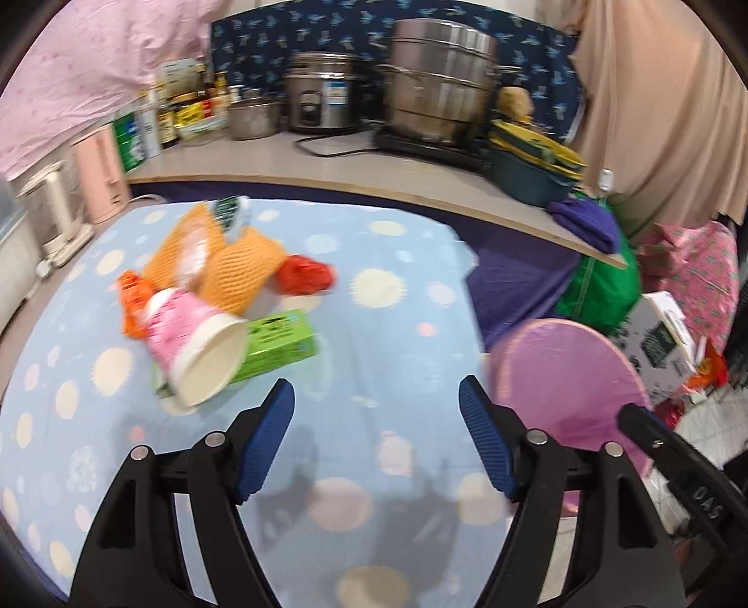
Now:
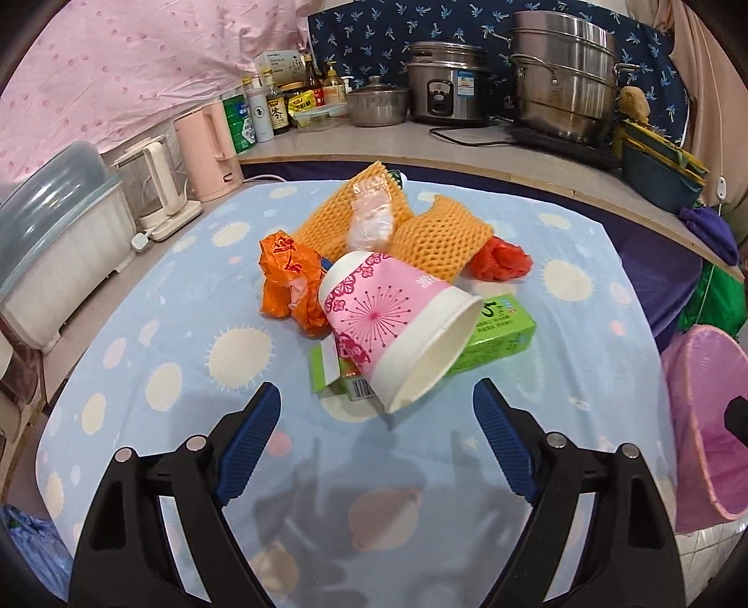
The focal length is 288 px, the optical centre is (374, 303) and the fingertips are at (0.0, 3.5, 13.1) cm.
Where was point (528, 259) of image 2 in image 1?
[328, 274]
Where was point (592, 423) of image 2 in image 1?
[376, 419]
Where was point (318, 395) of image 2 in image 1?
[158, 397]
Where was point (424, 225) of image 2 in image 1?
[226, 257]
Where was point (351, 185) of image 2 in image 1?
[183, 223]
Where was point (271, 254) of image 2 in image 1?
[122, 290]
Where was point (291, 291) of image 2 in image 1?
[135, 319]
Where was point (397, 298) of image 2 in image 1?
[183, 325]
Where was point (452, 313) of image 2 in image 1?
[208, 337]
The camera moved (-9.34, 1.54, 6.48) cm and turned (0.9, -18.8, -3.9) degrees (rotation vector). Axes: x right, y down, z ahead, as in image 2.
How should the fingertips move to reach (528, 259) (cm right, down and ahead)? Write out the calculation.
Match in image 1: (328, 274)
Lens distortion: too large to triangulate
Estimated depth ~ 25.5 cm
Right of the camera ~ 15.3 cm
Down from the camera ~ -4.3 cm
From the fingertips = (right, down, depth) - fingertips = (15.3, -4.3, 25.5) - (0.0, 3.5, 13.1) = (15.3, -7.8, 12.4) cm
Would closing now pinch that exact spot? no
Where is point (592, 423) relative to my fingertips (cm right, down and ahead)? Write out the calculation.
Match in image 1: (376, 419)
Lens distortion: too large to triangulate
Estimated depth ~ 15.8 cm
Right of the camera ~ 16.5 cm
Down from the camera ~ 9.2 cm
From the fingertips = (right, down, depth) - fingertips = (16.5, 9.2, 15.8) - (0.0, 3.5, 13.1) = (16.5, 5.7, 2.7) cm
Would closing now pinch that exact spot? no
